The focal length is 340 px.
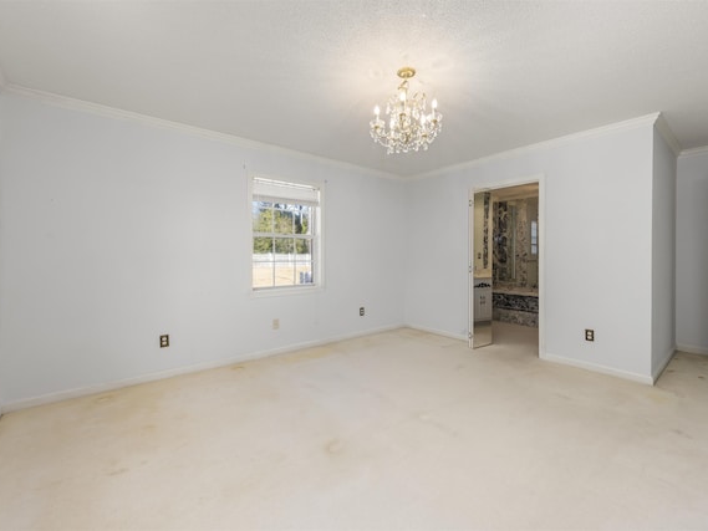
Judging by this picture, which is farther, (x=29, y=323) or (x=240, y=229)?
(x=240, y=229)

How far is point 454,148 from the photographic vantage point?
400 centimetres

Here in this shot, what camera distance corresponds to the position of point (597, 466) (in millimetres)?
1894

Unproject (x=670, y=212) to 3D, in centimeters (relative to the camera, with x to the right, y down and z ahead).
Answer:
(351, -59, 376)

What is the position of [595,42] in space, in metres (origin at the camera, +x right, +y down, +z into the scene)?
(1.41, -1.31, 1.99)

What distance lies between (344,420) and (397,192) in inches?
148

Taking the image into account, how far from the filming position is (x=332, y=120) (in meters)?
3.19

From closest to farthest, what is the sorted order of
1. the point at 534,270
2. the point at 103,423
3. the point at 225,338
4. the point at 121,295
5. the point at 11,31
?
the point at 11,31 → the point at 103,423 → the point at 121,295 → the point at 225,338 → the point at 534,270

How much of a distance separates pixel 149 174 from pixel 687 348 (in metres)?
6.26

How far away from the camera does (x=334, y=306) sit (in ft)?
15.2

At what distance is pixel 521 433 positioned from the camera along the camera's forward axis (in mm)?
2257

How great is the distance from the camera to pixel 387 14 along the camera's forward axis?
1777 millimetres

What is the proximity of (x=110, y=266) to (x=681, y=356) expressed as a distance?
6068mm

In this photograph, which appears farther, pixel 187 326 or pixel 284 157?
pixel 284 157

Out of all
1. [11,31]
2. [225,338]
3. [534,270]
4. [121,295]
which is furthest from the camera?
[534,270]

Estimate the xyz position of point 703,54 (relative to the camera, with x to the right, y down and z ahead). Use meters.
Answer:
(2.15, -1.30, 2.08)

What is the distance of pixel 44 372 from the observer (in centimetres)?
276

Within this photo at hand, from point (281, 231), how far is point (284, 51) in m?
2.31

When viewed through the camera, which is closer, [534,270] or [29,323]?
[29,323]

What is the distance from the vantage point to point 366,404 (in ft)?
8.95

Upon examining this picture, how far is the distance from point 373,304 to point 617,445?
334cm

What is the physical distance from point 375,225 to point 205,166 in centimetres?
243

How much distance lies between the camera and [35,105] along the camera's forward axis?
2709mm
